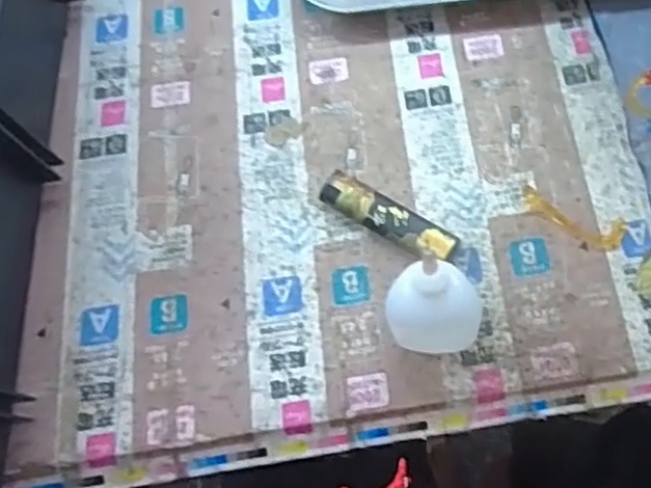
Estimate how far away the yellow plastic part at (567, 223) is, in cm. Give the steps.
Edges: (522, 198), (624, 237)
Physical span: about 5.9 cm
Span in pixels = sqrt((624 - 522)^2 + (237 - 198)^2) = 109 px
Focal length: about 710 px
Distance = focal length * physical span / span in pixels = 710 * 5.9 / 109 = 38.4 cm
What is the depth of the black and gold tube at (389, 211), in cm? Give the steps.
Edges: (324, 184), (458, 258)
Physical span: about 8.3 cm
Span in pixels = sqrt((458 - 324)^2 + (258 - 184)^2) = 153 px
Distance = focal length * physical span / span in pixels = 710 * 8.3 / 153 = 38.5 cm
